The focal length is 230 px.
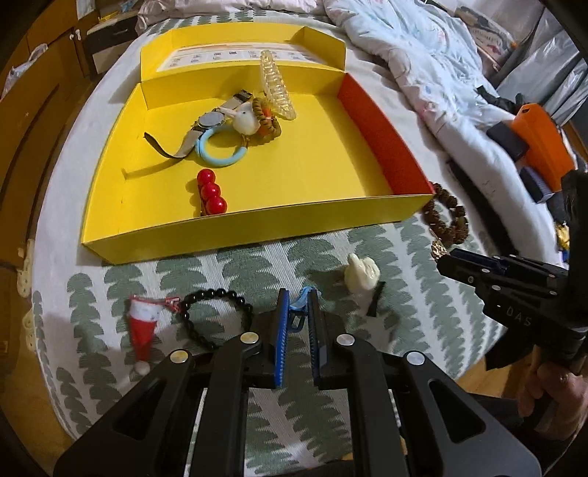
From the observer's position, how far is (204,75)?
24.2 cm

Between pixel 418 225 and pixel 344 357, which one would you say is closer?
pixel 344 357

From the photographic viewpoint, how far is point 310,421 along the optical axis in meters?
0.161

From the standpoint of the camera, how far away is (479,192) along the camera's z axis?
32.2cm

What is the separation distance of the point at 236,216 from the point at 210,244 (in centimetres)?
4.6

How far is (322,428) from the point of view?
0.160m

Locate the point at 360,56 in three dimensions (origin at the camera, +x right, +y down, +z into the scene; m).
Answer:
(0.173, -0.489, 0.441)

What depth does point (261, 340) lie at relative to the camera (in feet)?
0.245

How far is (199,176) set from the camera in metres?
0.199

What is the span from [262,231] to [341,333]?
0.399 ft

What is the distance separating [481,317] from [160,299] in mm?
399

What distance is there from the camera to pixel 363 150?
10.90 inches

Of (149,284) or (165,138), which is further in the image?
(165,138)

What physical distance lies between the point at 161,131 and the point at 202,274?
0.204 meters

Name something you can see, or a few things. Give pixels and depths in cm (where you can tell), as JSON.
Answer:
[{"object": "brown coil tie", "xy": [266, 119]}, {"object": "blue ring", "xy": [221, 149]}, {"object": "white shell-like clip", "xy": [362, 277], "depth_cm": 18.7}, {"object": "small red Santa hat", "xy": [143, 327], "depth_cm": 14.6}, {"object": "small blue clip", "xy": [302, 298]}, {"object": "black bead bracelet", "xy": [213, 312]}]

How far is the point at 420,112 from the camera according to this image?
0.358m

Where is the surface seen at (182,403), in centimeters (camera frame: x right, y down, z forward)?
(-3.2, 4.6, 4.6)

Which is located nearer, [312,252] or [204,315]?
[204,315]
